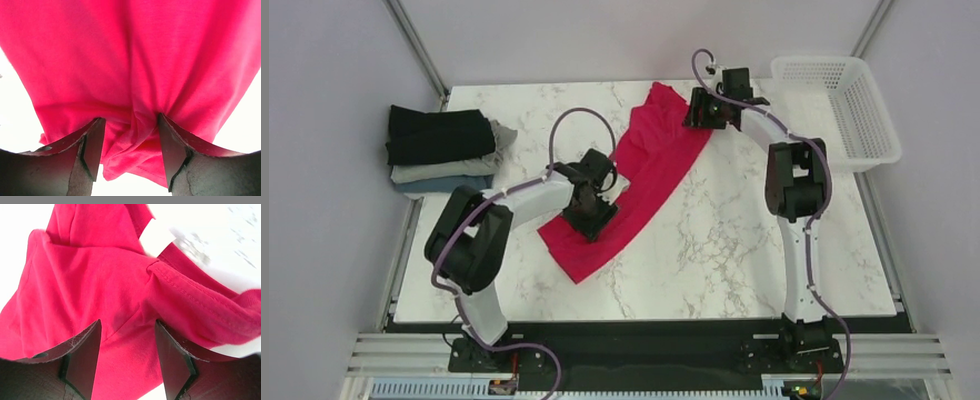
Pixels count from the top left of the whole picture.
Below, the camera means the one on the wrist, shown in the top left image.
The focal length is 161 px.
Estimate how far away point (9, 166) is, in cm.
4.0
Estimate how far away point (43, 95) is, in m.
0.136
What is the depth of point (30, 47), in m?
0.117
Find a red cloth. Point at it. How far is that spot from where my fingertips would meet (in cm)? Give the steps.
Where the fingertips would meet: pixel (131, 118), depth ≈ 14.9 cm
Red cloth: pixel (130, 61), depth ≈ 11.9 cm
Ahead = object depth − fingertip depth = 11.9 − 14.9 = -3.0 cm
Right of the fingertips ≈ 0.0 cm
Down from the fingertips ≈ -4.6 cm
Straight-line distance = √(ahead² + right² + down²) = √((-3.0)² + 0.0² + (-4.6)²) = 5.5 cm
